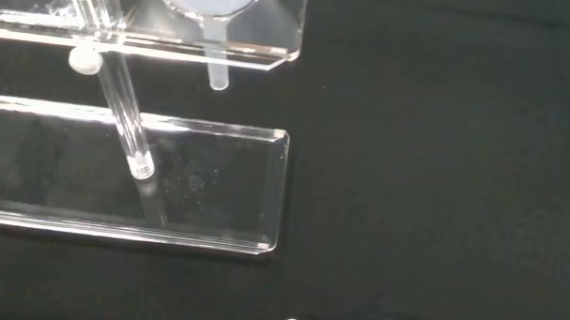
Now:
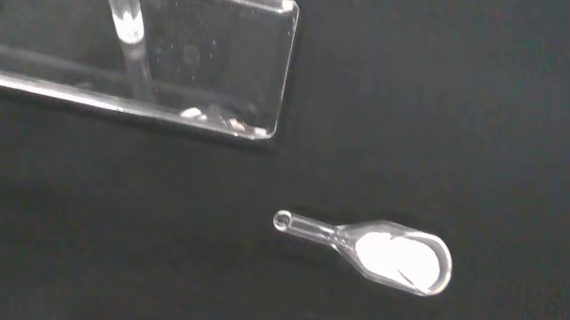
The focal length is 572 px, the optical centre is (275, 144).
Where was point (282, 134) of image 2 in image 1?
[283, 247]
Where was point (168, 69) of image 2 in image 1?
[176, 199]
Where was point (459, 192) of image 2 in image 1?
[461, 288]
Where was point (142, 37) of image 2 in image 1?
[152, 172]
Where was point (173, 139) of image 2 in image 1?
[183, 260]
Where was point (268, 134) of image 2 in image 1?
[270, 248]
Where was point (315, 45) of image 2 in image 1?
[306, 165]
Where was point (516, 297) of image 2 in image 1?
out of view
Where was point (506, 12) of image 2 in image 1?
[477, 121]
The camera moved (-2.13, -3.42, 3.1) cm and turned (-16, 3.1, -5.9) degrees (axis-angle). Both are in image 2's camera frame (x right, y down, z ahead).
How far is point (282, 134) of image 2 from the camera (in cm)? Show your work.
In image 1: (283, 247)
Lens distortion: small
With the camera's turn undone = (283, 247) rotated by (16, -3.1, 5.9) degrees = (250, 85)
Disparity in y = 85 - 134 = -49 px
Pixels from centre = 85 - 144 = -59 px
Depth = (focal length * move down - pixels from centre * move ahead) / disparity = (572 * (-3.42) - (-59) * 3.1) / (-49) = (-1956.24 - (-182.9)) / (-49) = -1773.34 / (-49) = 36.2 cm
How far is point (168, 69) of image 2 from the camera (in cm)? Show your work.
In image 1: (176, 199)
Lens distortion: small
With the camera's turn undone = (176, 199) rotated by (16, -3.1, 5.9) degrees = (145, 25)
Disparity in y = 25 - 69 = -44 px
Pixels from centre = 25 - 144 = -119 px
Depth = (focal length * move down - pixels from centre * move ahead) / disparity = (572 * (-3.42) - (-119) * 3.1) / (-44) = (-1956.24 - (-368.9)) / (-44) = -1587.34 / (-44) = 36.1 cm
